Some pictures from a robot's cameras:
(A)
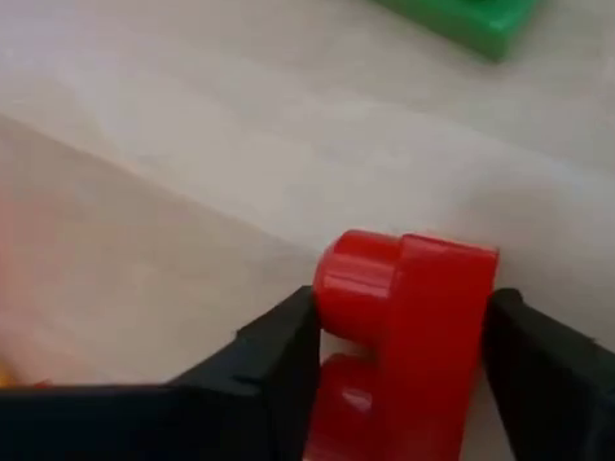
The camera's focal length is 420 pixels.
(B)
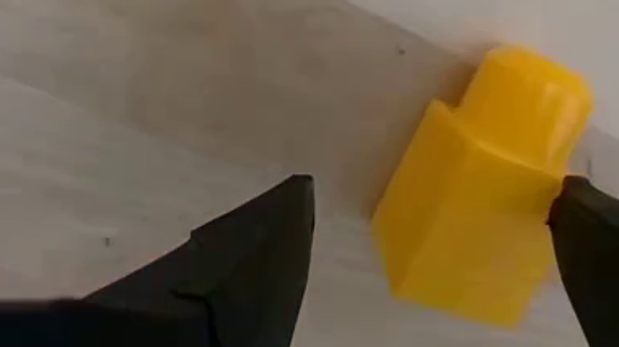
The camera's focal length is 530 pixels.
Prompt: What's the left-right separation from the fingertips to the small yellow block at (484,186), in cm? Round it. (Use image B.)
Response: right 1

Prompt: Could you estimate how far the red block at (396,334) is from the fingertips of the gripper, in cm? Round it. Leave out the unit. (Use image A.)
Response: 3

